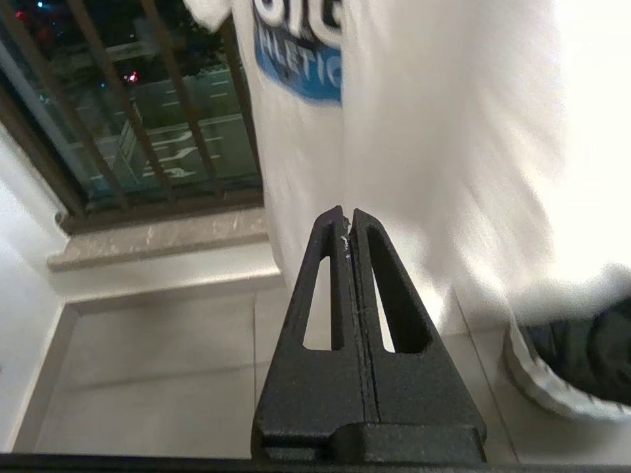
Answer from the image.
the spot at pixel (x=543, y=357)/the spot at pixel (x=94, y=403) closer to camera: The spot at pixel (x=543, y=357)
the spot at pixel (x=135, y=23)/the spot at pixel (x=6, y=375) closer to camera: The spot at pixel (x=135, y=23)
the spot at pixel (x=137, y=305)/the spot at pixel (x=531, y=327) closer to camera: The spot at pixel (x=531, y=327)
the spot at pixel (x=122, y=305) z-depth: 132.5 centimetres
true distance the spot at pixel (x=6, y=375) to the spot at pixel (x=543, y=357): 124.3 centimetres
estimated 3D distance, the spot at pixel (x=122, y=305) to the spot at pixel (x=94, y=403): 29.2 centimetres
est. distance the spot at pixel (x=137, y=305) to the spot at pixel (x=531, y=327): 109.4 centimetres
